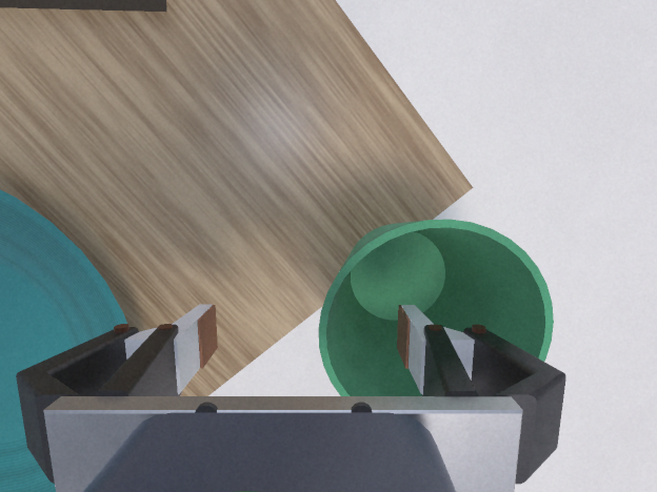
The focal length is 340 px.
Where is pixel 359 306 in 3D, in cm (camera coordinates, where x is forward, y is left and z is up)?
(20.5, -1.9, -3.7)

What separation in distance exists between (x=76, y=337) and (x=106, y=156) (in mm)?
113

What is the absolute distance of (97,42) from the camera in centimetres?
18.2

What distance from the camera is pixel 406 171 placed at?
195 millimetres

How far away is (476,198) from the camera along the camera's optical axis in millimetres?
198

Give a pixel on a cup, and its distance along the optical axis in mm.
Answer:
[438, 288], 205 mm

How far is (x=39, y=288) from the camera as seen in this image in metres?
0.207

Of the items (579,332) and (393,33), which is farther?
(579,332)

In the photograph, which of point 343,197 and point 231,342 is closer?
point 343,197

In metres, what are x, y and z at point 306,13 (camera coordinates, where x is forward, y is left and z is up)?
(0.179, 0.011, 0.121)

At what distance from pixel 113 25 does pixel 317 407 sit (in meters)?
0.214

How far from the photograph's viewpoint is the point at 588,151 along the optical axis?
19.2 centimetres

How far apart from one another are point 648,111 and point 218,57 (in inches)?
9.30

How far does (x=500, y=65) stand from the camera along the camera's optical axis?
18.3cm

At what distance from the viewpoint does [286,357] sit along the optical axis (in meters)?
0.221

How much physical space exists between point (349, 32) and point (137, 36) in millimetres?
111

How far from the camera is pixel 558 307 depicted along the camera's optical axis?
21.2cm

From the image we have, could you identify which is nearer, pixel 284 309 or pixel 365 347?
pixel 365 347
